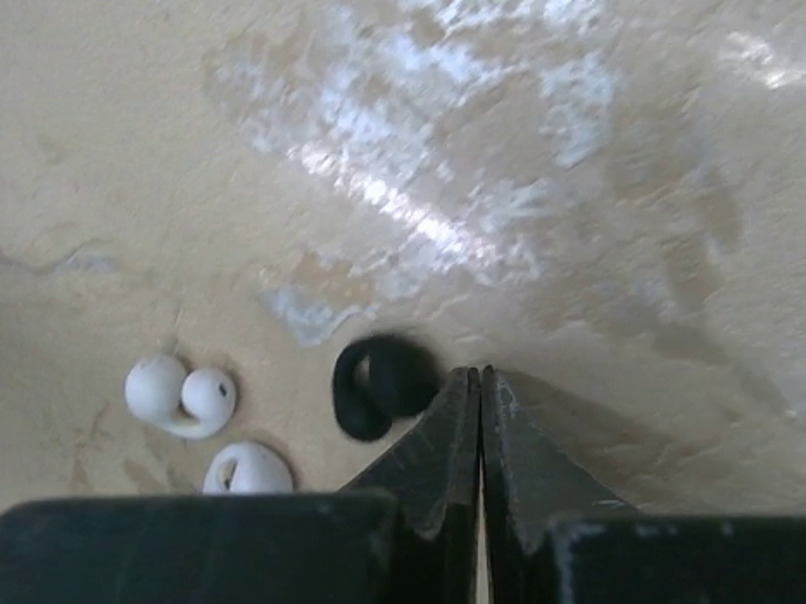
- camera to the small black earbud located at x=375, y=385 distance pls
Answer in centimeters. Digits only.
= 15.4
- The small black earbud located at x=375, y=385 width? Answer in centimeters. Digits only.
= 2.7
